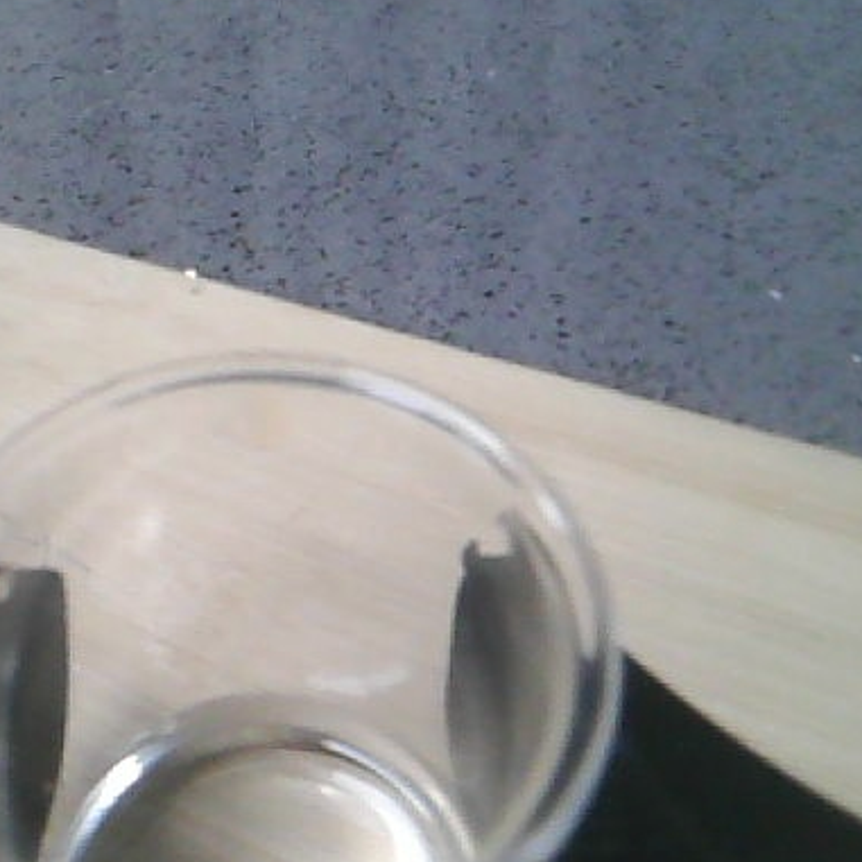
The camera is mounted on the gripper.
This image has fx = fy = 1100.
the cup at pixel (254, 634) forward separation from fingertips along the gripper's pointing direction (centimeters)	1.3
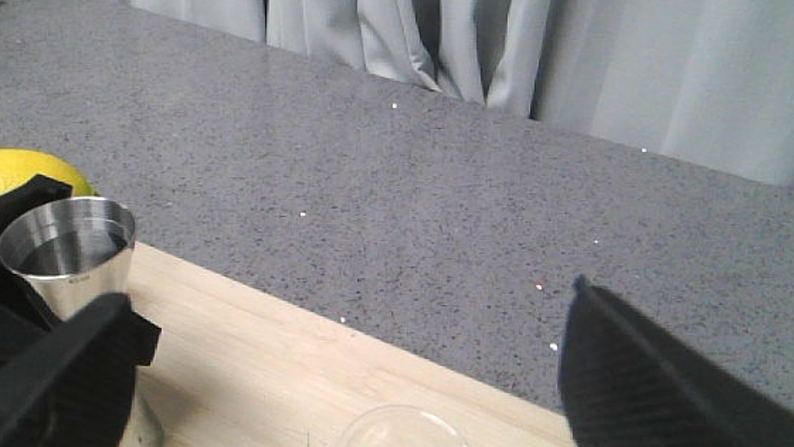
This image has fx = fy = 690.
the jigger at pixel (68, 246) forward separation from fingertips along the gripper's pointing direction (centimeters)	13.7
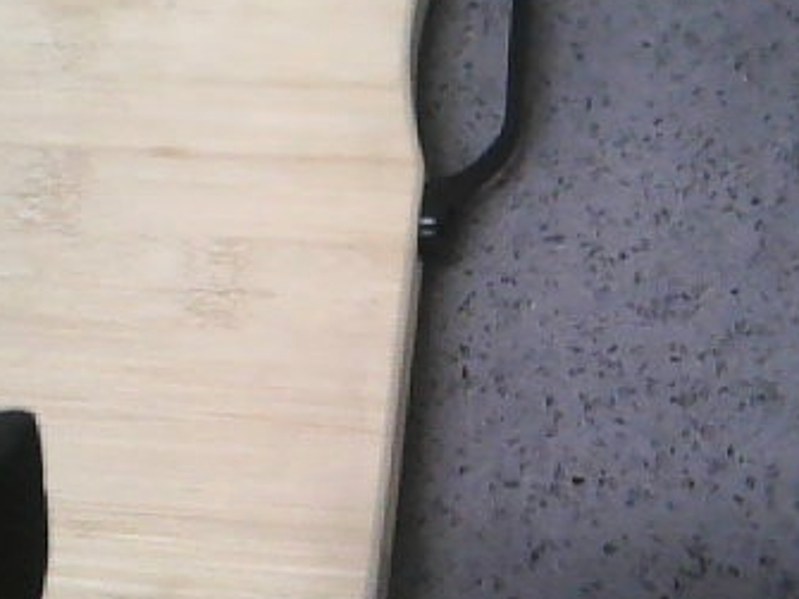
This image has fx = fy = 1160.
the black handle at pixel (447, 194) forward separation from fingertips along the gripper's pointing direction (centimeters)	14.7
